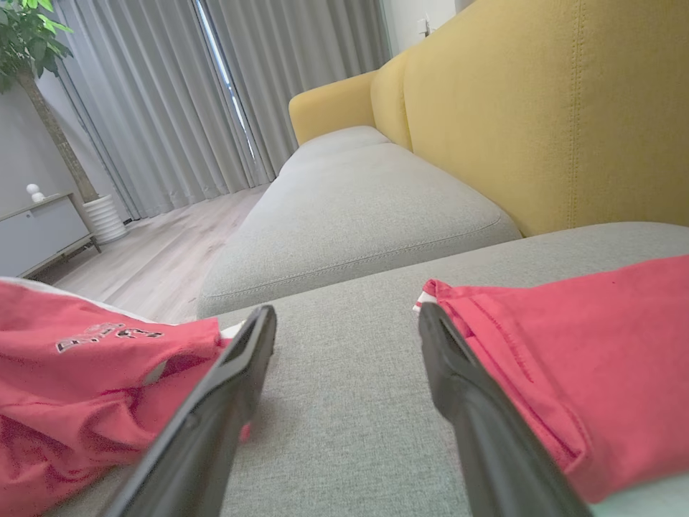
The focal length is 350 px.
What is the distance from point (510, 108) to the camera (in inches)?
22.13

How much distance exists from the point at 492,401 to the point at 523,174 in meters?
0.575

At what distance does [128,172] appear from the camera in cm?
353.0

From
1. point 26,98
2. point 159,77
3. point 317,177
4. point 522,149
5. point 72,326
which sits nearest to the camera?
point 72,326

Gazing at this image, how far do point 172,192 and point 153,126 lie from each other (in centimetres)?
62.0

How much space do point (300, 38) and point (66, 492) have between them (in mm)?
3598

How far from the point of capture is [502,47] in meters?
0.558

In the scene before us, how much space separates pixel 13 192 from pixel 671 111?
11.383 ft

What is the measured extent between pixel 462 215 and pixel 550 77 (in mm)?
209

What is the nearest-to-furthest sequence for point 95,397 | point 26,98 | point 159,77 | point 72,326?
point 95,397, point 72,326, point 26,98, point 159,77

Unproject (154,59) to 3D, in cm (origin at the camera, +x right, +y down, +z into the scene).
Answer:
(-167.1, -174.6, 320.5)

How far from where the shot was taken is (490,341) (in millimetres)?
186

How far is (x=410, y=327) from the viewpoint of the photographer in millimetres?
278

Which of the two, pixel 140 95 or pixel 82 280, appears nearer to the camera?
pixel 82 280

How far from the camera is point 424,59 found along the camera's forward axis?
105.1cm

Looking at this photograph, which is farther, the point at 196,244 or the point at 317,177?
the point at 196,244

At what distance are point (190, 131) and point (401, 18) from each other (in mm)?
2105

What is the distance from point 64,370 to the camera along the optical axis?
21.4 cm

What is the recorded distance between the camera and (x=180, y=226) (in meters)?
2.794

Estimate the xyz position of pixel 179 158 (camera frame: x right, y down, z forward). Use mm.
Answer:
(-1598, -968, 3505)

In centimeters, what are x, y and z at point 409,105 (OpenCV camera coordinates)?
(24.3, -57.0, 136.9)

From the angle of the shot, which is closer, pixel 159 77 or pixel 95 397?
pixel 95 397

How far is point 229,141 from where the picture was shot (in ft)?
11.350
